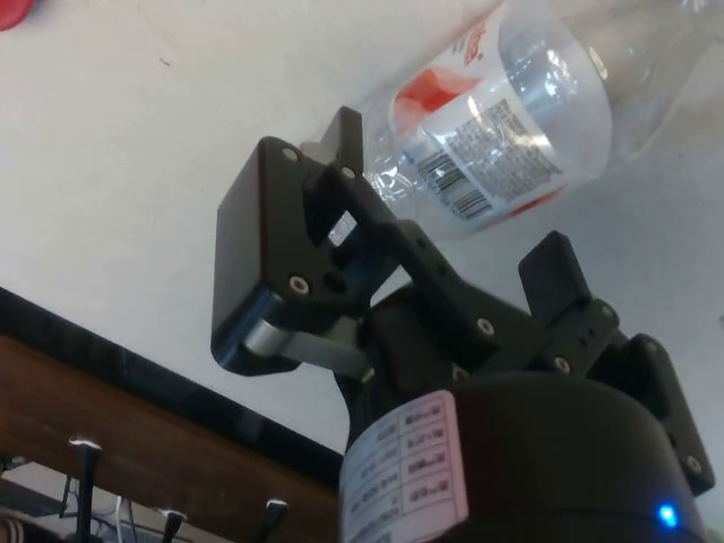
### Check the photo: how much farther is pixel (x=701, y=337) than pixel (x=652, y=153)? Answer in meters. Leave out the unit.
0.093

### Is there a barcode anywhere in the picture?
Yes, there is one.

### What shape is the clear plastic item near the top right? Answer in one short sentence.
It is roughly cylindrical.

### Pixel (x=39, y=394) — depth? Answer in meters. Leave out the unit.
0.778

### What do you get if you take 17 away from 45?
You get 28.

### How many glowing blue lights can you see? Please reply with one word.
One

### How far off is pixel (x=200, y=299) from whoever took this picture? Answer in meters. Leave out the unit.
0.460

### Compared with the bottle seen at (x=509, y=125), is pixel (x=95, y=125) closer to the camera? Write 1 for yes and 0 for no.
0

